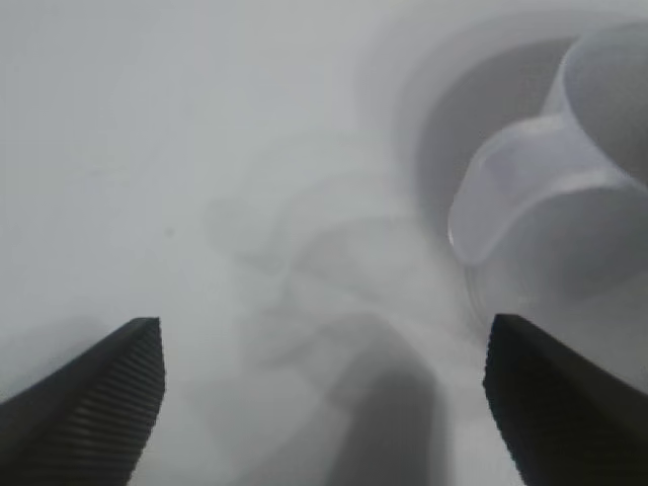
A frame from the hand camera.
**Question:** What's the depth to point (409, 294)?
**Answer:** Approximately 0.179 m.

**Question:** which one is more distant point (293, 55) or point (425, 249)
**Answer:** I'd go with point (293, 55).

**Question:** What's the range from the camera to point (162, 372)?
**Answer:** 0.122 m from the camera.

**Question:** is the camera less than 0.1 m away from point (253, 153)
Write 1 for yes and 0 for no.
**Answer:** 0

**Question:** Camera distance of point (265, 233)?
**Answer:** Roughly 0.190 m from the viewpoint.

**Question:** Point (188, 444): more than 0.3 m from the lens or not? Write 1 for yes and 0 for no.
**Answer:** 0

